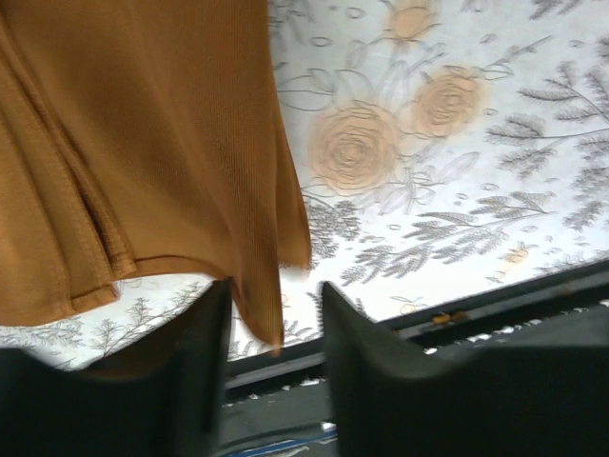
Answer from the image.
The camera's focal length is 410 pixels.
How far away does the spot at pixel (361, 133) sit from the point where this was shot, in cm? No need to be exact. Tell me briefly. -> The spot at pixel (361, 133) has a depth from the camera of 18 cm.
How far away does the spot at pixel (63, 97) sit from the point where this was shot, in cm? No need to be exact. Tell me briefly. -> The spot at pixel (63, 97) has a depth from the camera of 15 cm.
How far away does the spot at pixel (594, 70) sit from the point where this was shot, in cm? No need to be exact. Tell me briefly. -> The spot at pixel (594, 70) has a depth from the camera of 17 cm.
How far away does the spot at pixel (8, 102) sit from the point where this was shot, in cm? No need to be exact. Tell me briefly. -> The spot at pixel (8, 102) has a depth from the camera of 15 cm.
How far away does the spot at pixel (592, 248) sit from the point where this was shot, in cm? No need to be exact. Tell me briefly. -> The spot at pixel (592, 248) has a depth from the camera of 23 cm.
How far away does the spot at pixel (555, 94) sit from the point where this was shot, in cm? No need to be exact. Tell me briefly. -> The spot at pixel (555, 94) has a depth from the camera of 18 cm.
